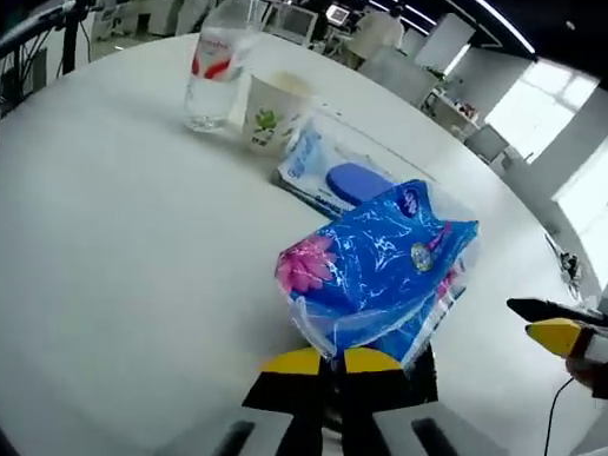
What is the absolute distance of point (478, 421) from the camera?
146 mm

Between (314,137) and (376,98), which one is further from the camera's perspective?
(376,98)

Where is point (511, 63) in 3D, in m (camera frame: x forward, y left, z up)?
(2.639, -3.805, 3.275)

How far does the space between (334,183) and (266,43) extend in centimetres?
70.9

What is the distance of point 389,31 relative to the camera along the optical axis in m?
1.807

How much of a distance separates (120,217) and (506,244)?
0.657m

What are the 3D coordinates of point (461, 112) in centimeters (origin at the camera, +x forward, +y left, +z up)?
(255.3, -203.2, 157.6)

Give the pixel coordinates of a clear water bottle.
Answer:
[212, 65]

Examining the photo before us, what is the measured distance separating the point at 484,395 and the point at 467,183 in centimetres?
52.6

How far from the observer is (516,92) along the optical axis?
2.507 metres

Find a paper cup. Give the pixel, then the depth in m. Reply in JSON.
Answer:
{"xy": [269, 111], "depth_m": 0.215}

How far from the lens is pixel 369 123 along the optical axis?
465 mm

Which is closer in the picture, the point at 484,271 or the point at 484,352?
the point at 484,352

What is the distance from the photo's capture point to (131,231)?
15.4cm

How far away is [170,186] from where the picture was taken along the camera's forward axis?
7.55 inches

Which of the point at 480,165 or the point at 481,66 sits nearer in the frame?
the point at 480,165

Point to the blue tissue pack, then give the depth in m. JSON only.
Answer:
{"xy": [378, 270], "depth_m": 0.121}

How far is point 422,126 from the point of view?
0.677 meters

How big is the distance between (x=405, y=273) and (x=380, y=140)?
0.366m

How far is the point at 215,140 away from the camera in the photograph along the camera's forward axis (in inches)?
9.81

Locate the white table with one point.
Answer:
[90, 239]
